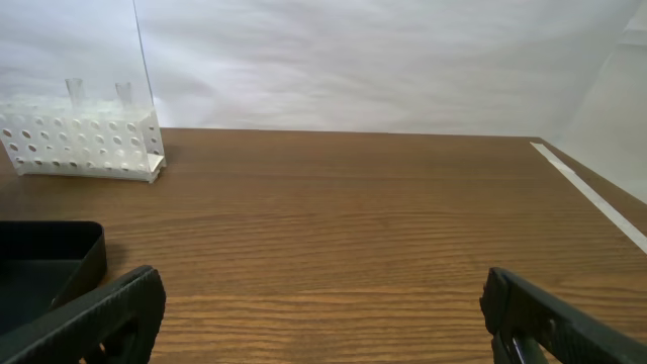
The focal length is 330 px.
the rack at [82, 141] horizontal side vs hand ... left
the rack at [82, 141] approach depth from the gripper tips (mm) ... 287
